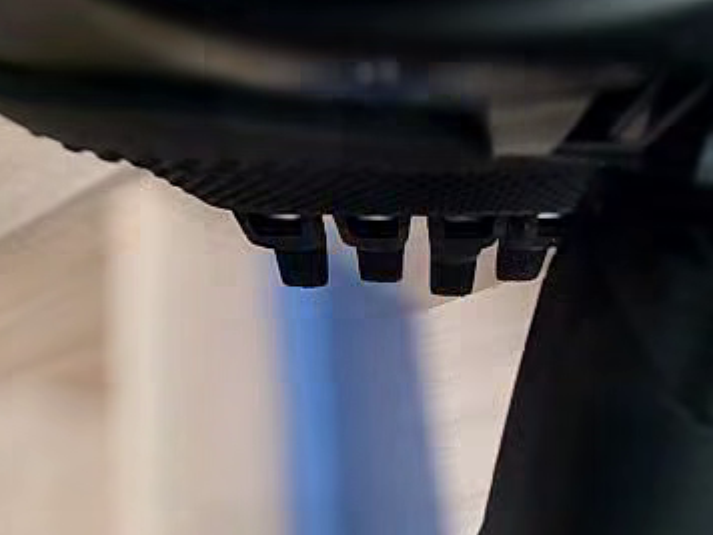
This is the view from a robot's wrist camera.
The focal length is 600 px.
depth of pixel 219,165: 7.1 centimeters
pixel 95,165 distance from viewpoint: 37.8 centimeters
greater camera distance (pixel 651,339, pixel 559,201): pixel 559,201
